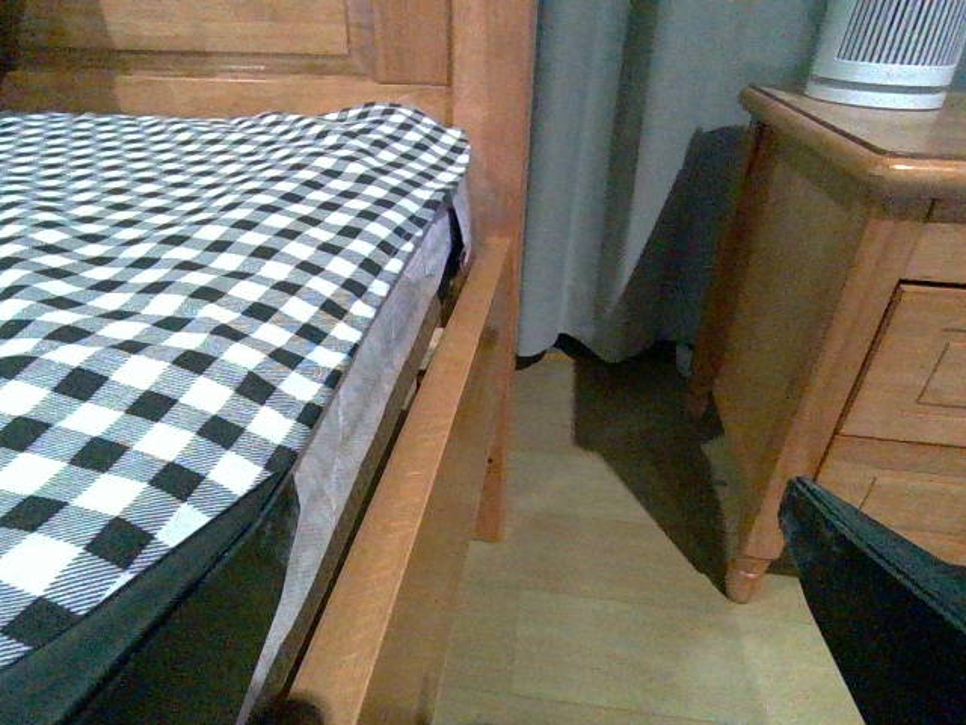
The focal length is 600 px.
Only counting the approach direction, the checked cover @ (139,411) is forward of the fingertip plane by 3.7 centimetres.
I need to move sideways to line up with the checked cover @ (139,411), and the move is 8.7 centimetres to the left.
